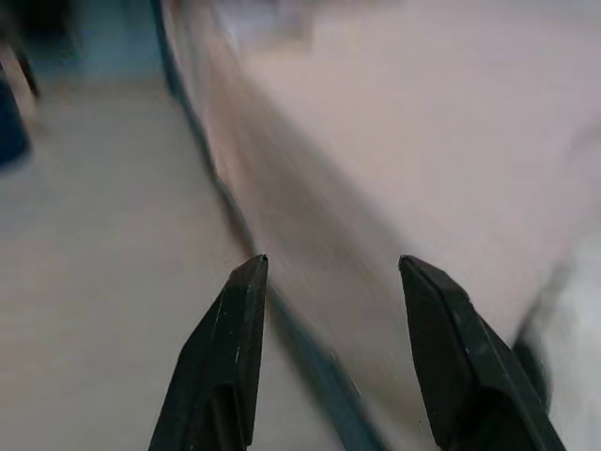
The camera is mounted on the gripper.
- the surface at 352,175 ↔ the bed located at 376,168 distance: 2.5 centimeters.
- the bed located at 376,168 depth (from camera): 38.3 centimeters.
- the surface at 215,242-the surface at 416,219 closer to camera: The surface at 416,219.
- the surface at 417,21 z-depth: 78.6 centimeters.
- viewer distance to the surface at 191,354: 7.4 centimeters.
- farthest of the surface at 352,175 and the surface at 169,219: The surface at 169,219.
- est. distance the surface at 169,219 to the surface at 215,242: 12.7 centimeters.
